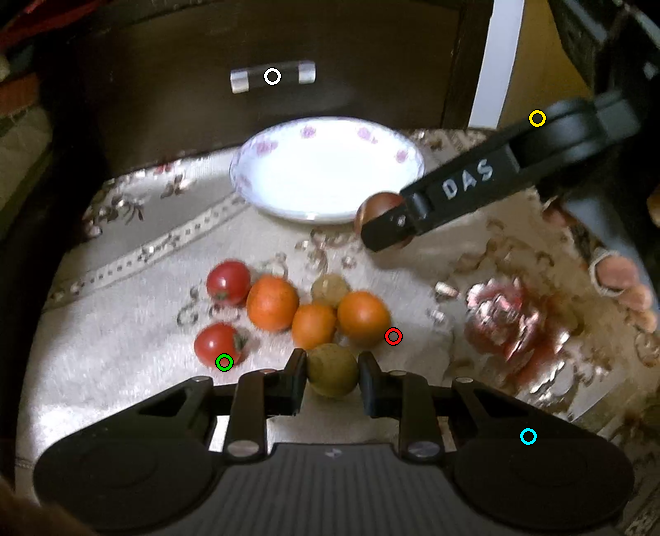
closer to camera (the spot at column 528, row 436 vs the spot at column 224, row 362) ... the spot at column 528, row 436
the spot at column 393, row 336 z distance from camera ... 19.3 cm
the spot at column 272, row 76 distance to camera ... 25.9 cm
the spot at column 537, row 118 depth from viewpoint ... 6.1 cm
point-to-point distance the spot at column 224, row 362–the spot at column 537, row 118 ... 18.1 cm
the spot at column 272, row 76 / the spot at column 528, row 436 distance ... 34.2 cm
